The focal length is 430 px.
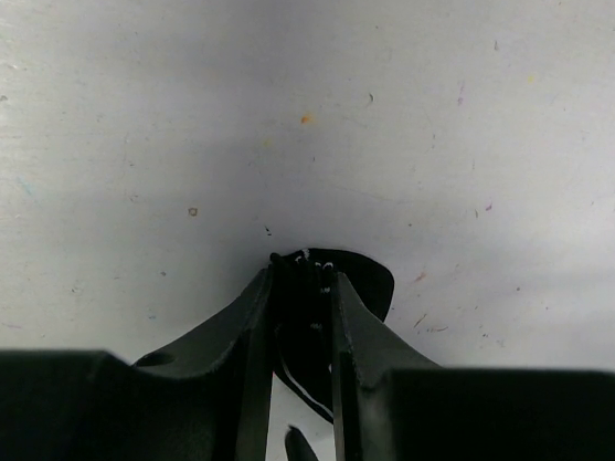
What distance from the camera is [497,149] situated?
0.546ft

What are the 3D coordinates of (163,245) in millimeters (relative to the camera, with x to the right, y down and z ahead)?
(-43, 5, 132)

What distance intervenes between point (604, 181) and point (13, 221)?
0.794 feet

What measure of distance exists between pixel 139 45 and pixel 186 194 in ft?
0.134

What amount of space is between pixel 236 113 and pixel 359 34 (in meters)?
0.042

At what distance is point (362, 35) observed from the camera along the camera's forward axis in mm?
123

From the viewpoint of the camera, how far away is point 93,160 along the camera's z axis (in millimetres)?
112

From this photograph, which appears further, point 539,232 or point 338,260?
point 539,232

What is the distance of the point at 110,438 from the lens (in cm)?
3.1

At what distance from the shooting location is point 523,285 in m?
0.224

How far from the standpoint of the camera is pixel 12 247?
115 millimetres

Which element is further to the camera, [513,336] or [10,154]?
[513,336]

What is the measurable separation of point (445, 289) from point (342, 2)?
0.133 metres

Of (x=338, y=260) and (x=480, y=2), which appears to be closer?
(x=480, y=2)

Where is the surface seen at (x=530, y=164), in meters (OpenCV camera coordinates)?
(0.094, -0.028, 0.178)

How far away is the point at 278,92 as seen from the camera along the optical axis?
0.122 meters

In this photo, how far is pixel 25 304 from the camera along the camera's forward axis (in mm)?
125

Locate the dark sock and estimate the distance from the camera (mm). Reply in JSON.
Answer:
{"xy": [367, 284], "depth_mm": 173}
